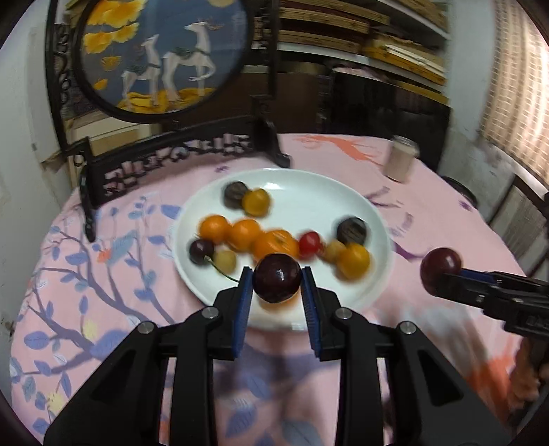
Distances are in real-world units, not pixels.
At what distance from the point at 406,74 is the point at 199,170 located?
1.378 metres

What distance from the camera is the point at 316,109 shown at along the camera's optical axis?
3.320 ft

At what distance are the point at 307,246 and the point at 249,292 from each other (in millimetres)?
126

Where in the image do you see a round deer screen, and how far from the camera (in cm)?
(163, 51), 21.2 cm

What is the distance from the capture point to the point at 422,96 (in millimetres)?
939

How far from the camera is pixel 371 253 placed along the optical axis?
0.236 m

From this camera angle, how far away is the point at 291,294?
11.4 cm

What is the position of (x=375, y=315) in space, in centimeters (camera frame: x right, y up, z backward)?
(10.6, -9.8, -19.3)

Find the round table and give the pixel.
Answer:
(111, 297)

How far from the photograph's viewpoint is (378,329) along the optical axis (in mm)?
71

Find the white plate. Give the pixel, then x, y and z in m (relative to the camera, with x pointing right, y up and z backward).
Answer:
(349,205), at (0.108, 0.024, -0.298)

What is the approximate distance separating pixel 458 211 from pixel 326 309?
0.456 meters

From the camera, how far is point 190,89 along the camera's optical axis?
0.281 m

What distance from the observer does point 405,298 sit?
0.208 meters

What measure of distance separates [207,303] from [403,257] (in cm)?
24.6

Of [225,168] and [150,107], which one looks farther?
[225,168]

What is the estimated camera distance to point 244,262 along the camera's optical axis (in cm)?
23.3

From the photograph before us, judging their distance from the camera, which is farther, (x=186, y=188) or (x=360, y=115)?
(x=360, y=115)

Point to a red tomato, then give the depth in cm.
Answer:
[310, 242], 22.5 cm

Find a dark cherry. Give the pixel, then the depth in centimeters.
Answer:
(276, 283), 11.0 centimeters

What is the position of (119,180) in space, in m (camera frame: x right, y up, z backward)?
(-0.266, 0.070, -0.294)

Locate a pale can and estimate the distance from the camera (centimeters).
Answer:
(402, 160), 37.7 centimeters

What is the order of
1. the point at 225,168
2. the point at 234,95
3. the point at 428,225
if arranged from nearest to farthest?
the point at 428,225 → the point at 225,168 → the point at 234,95
